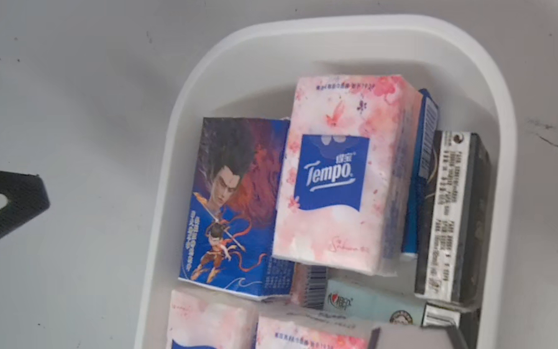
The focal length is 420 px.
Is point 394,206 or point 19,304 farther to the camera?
point 19,304

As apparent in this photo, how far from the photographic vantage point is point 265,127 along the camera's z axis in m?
0.198

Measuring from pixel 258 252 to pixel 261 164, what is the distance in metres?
0.037

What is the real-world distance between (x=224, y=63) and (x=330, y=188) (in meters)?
0.089

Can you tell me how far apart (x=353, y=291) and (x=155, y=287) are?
0.096 meters

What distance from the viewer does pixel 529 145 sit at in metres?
0.175

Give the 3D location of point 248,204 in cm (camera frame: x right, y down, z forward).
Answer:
(-1.1, 1.4, 19.6)

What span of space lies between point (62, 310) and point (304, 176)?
259mm

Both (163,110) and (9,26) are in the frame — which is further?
(9,26)

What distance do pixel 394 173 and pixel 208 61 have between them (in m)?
0.112

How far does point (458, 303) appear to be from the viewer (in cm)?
13.9

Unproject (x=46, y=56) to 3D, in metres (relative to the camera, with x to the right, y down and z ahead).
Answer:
(-0.181, -0.086, 0.412)

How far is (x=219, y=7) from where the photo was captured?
0.305 meters

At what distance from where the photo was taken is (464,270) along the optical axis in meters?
0.141

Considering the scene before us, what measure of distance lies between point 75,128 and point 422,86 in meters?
0.285

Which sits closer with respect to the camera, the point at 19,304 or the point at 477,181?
the point at 477,181

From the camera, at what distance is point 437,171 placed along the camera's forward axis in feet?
0.504

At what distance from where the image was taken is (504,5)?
0.632 feet

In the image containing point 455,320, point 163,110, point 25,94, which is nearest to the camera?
point 455,320

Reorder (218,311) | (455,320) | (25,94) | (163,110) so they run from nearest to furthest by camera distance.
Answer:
(455,320) < (218,311) < (163,110) < (25,94)

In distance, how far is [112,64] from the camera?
36.0cm

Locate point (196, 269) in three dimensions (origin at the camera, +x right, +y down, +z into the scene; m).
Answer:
(-0.036, 0.043, 0.208)

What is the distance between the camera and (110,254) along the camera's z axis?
329mm
